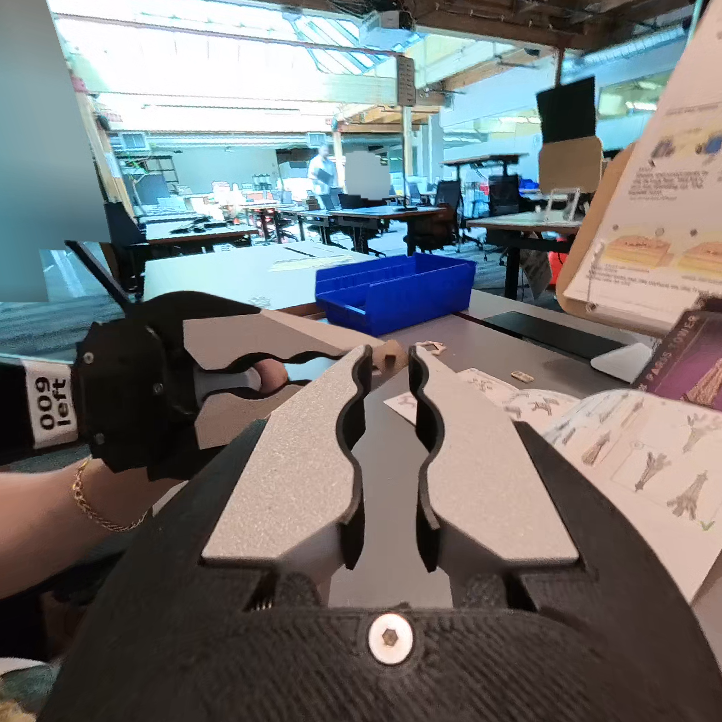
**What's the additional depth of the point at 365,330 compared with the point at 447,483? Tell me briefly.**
Around 63.6 centimeters, I think.

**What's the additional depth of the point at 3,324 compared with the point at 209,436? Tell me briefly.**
Around 366.7 centimeters, I think.

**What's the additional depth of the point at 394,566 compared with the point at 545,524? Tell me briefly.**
Around 20.4 centimeters, I think.

